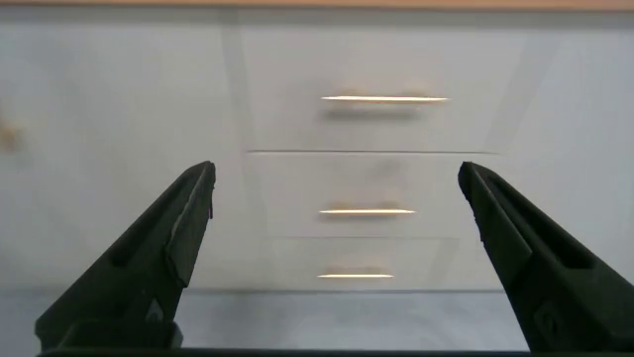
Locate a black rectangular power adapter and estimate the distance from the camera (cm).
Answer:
not in frame
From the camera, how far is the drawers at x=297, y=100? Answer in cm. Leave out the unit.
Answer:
47.2
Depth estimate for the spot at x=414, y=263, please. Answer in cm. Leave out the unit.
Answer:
76.0
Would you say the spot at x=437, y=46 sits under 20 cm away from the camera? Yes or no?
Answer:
no
